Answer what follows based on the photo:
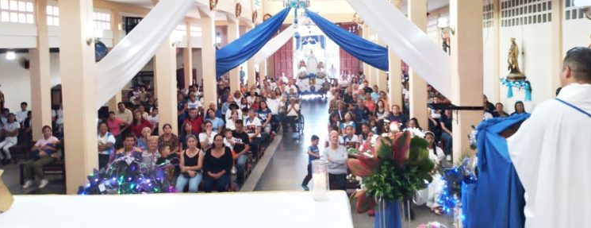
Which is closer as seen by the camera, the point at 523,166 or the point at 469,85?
the point at 523,166

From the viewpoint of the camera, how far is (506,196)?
180 inches

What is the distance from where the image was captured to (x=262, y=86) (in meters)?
21.3

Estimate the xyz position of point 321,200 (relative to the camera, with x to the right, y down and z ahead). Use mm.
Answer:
(145, 479, 3229)

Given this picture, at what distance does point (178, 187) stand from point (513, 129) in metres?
4.77

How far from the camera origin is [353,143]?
9.30 metres

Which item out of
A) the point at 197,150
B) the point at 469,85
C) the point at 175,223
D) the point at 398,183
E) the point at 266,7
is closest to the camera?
the point at 175,223

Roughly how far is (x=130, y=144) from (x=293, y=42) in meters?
25.1

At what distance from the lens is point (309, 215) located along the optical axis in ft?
9.79

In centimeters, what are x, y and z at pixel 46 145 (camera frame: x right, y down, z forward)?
(-408, 52, 954)

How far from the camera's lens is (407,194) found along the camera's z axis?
351cm

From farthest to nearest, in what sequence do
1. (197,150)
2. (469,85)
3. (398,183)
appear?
(197,150), (469,85), (398,183)

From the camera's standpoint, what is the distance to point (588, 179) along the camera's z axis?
384cm

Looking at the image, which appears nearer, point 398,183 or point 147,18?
point 398,183

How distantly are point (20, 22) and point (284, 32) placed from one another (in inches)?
316

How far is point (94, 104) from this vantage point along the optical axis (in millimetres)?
6940

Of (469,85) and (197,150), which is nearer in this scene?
(469,85)

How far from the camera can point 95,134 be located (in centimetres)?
721

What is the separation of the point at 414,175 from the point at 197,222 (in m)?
1.35

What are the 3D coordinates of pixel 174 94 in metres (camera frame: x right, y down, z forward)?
(-2.48, -0.41, 11.91)

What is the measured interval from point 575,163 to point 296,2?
997 centimetres

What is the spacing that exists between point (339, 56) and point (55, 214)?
31.9 m

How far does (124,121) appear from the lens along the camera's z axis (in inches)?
463
